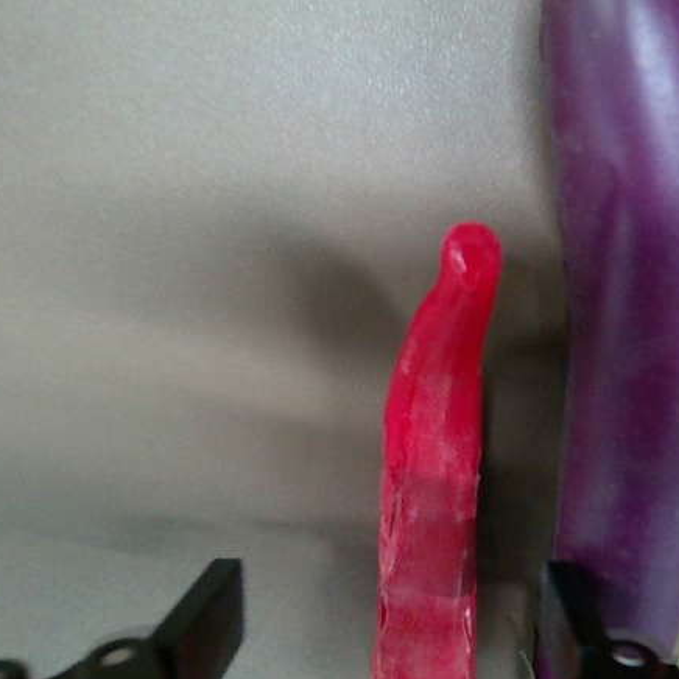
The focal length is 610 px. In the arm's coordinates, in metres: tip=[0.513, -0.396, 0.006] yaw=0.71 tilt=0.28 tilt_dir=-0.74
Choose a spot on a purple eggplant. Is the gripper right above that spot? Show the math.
Purple eggplant: at (647, 67)
Where the gripper would land: (393, 582)
Offset right in the picture ~ 0.051 m
Offset up in the picture ~ 0.125 m
Picture right, in the arm's axes = (cos(yaw), sin(yaw)) = (cos(0.71), sin(0.71)) = (0.758, 0.652)
Picture up, in the arm's axes = (-sin(yaw), cos(yaw)) = (-0.652, 0.758)
Move = offset right * picture right + offset up * picture up = 0.051 * (0.758, 0.652) + 0.125 * (-0.652, 0.758) = (-0.043, 0.128) m
Goal = tip + move = (0.513, -0.396) + (-0.043, 0.128) = (0.470, -0.268) m
Distance to move = sqrt((-0.043)**2 + 0.128**2) = 0.135 m
Lined up (within 0.02 m)? 0.135 >= 0.02, so no
